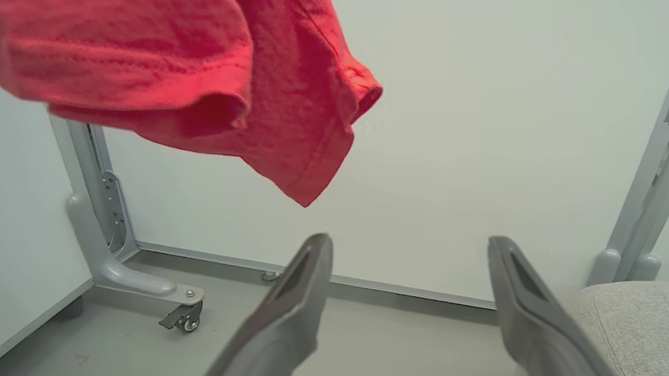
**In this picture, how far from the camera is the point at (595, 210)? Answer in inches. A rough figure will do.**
24 inches.

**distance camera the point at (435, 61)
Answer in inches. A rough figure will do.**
23 inches.

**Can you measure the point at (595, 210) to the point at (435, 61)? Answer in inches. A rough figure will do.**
14 inches.

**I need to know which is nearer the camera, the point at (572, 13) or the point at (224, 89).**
The point at (224, 89).

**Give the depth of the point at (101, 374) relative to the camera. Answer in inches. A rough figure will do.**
27 inches.

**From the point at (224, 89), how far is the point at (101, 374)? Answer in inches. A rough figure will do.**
29 inches.

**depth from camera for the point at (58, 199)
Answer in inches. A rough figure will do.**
28 inches.

